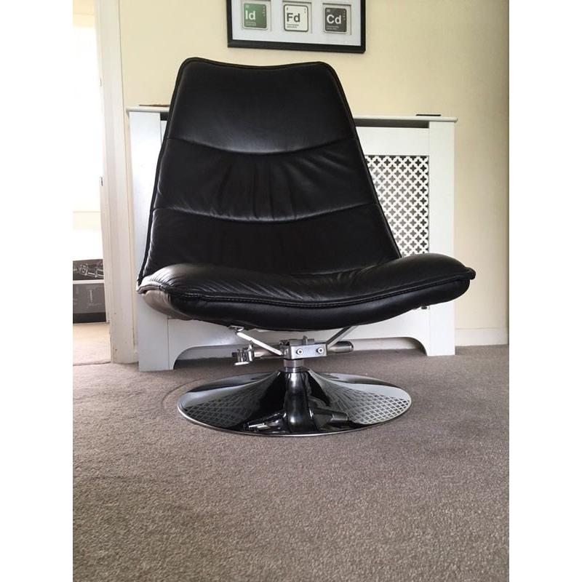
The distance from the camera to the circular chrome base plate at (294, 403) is 5.9 ft.
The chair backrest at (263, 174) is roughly 2.2 ft across.
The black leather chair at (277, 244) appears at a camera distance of 6.8 ft.
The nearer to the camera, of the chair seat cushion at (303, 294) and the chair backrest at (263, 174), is the chair seat cushion.
